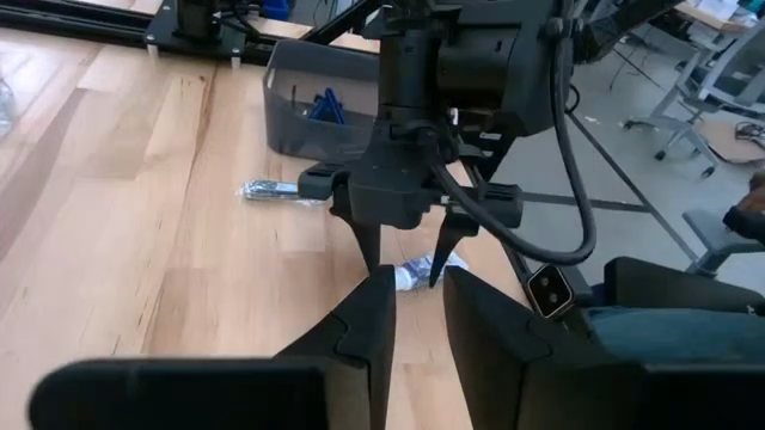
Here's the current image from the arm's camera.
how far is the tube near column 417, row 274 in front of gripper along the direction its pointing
In the pointing direction, the distance still to close between the jaws and the tube near column 417, row 274 is 8.8 inches.
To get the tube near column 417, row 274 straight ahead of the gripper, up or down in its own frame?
In gripper coordinates, the vertical direction toward the tube near column 417, row 274 is down.
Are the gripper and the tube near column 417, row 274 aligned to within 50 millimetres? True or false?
False.
